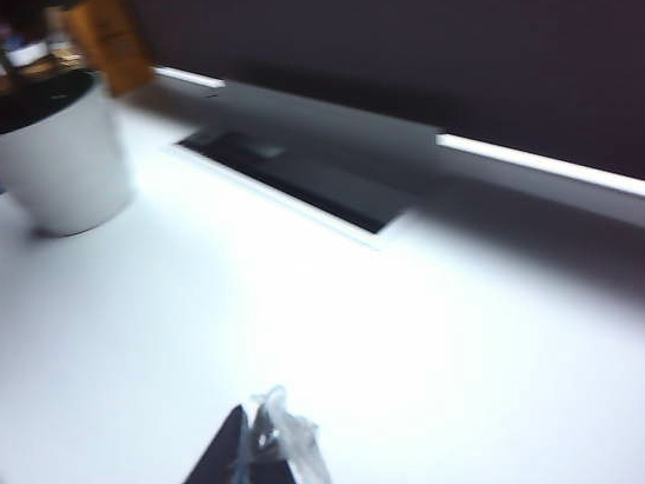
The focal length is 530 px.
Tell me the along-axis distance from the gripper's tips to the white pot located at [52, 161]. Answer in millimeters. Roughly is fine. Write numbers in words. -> three hundred fifty-three millimetres
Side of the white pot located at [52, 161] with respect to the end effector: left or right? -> left
